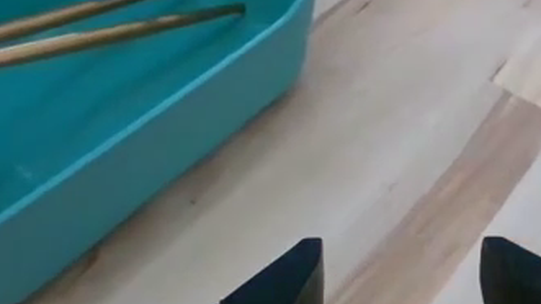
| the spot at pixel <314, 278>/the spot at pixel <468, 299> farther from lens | spot at pixel <468, 299> |
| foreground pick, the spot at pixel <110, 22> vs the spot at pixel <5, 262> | spot at pixel <5, 262> |
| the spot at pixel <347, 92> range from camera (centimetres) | 23.9 |
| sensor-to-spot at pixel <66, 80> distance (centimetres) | 25.4 |
